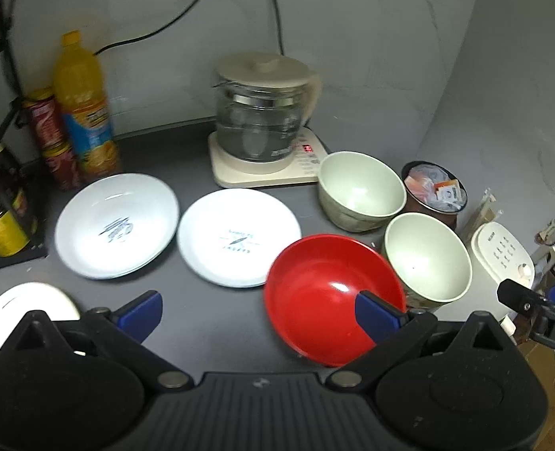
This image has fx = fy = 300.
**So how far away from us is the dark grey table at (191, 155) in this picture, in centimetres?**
About 55.5 cm.

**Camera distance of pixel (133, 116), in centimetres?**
About 48.9 cm.

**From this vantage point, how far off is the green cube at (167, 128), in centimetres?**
No green cube in view.

